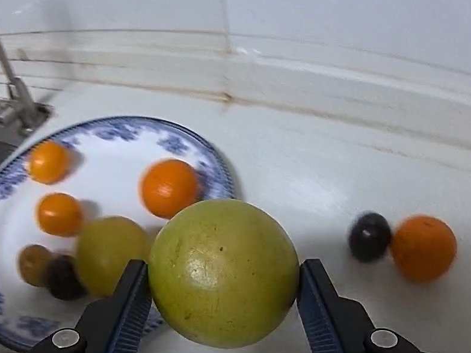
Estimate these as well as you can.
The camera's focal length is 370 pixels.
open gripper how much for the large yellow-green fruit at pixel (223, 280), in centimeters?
~4.7 cm

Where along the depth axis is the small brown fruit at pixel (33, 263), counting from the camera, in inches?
~8.1 in

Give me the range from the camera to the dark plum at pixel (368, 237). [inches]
~8.0 in

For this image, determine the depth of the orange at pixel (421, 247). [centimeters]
~18.3 cm

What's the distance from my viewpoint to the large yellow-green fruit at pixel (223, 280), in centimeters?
~10.0 cm

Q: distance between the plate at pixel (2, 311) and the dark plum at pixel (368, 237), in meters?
~0.235 m

